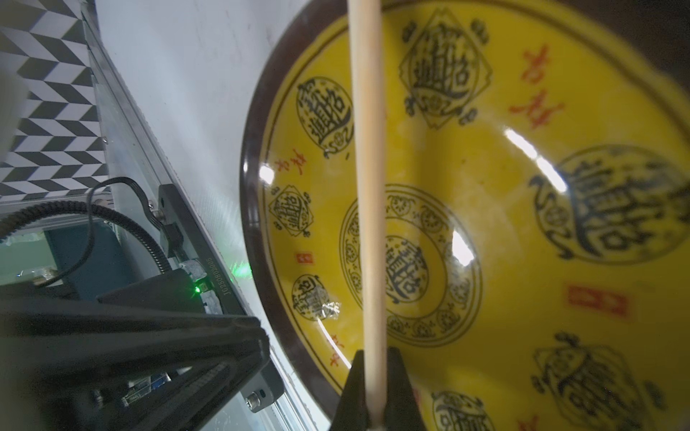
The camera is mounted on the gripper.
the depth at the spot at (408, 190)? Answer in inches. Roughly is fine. 3 inches, roughly.
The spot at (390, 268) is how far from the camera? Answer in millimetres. Estimated at 83 millimetres.
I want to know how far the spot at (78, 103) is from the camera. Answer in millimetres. Its depth is about 301 millimetres.
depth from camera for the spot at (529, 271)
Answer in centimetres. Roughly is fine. Around 6 centimetres.
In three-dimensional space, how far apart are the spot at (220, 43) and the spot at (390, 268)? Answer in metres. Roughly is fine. 0.14 metres or so.
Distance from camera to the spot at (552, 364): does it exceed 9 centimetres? no
